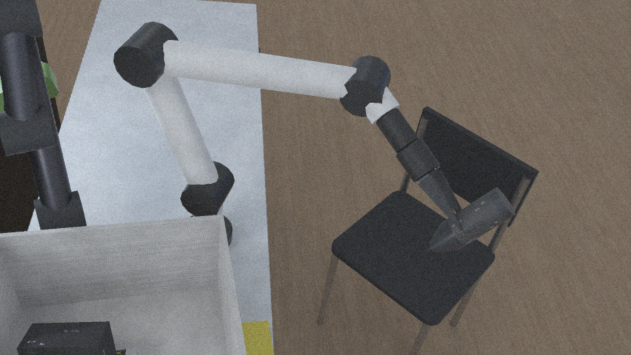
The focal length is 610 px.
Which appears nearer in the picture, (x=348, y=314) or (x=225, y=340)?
(x=225, y=340)

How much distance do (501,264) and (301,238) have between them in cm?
89.3

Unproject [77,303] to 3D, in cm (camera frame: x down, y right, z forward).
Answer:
(25.4, -47.7, 122.2)

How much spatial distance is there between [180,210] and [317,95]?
0.487 metres

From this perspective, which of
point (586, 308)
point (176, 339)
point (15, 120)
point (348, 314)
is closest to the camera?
point (15, 120)

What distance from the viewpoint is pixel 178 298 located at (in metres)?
1.261

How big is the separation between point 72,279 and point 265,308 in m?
0.384

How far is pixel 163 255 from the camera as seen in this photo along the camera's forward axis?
1.184 metres

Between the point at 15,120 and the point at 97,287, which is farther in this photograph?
the point at 97,287

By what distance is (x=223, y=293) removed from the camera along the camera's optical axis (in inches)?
46.31

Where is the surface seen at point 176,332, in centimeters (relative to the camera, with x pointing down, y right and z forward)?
(30.7, -27.5, 120.3)

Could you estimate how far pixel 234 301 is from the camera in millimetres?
1017

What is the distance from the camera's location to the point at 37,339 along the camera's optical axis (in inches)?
39.78

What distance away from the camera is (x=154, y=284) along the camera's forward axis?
124.2 cm

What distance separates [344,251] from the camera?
203.6 centimetres

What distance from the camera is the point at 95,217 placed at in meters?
1.392

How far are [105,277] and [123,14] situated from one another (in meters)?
1.141

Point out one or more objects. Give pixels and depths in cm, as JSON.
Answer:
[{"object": "bottle", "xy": [471, 223], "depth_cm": 111.2}]
